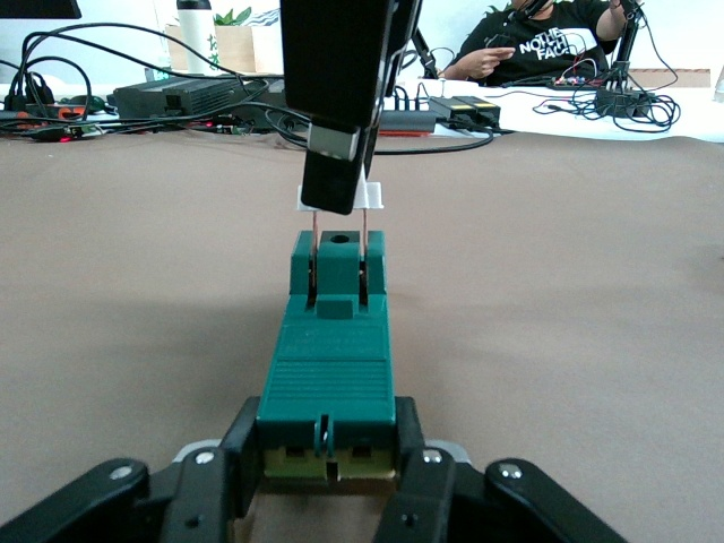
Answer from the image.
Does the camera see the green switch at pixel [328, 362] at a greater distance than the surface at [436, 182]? No
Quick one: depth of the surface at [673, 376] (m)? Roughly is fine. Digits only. 0.19
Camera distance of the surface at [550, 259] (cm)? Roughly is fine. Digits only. 29
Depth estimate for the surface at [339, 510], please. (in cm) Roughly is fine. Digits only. 14
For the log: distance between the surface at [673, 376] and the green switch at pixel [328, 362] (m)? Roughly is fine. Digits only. 0.15
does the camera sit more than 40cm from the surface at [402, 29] No
